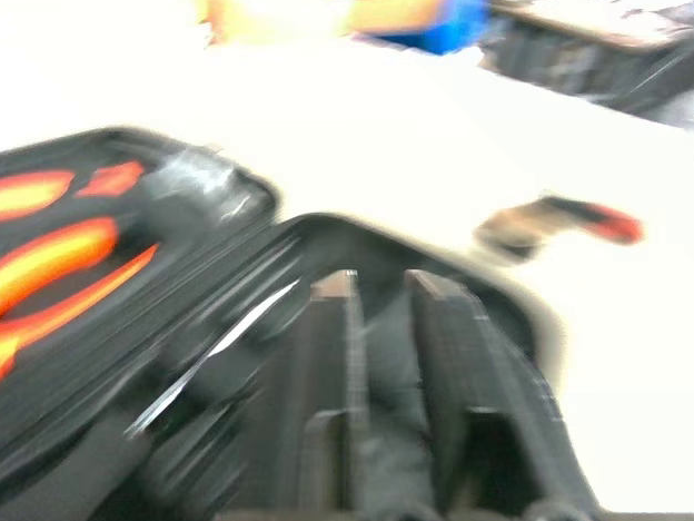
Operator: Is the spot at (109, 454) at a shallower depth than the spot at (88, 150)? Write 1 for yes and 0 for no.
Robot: 1
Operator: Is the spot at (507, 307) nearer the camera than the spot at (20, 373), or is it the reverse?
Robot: The spot at (20, 373) sits closer.
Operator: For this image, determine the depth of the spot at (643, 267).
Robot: About 264 millimetres from the camera.
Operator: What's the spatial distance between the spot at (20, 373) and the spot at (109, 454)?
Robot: I'd say 40 millimetres.
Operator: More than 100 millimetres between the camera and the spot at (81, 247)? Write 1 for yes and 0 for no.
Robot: 1
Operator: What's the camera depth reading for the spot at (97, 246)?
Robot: 176 millimetres from the camera.
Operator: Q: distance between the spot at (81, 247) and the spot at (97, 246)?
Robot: Roughly 6 millimetres in a straight line.
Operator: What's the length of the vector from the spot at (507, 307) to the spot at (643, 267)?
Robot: Close to 128 millimetres.
